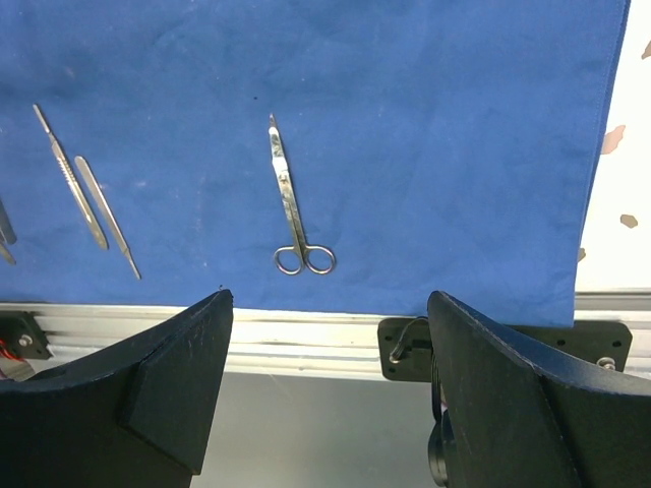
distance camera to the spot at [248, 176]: 31.0 cm
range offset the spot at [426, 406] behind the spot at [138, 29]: 13.6 cm
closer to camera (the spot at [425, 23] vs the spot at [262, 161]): the spot at [425, 23]
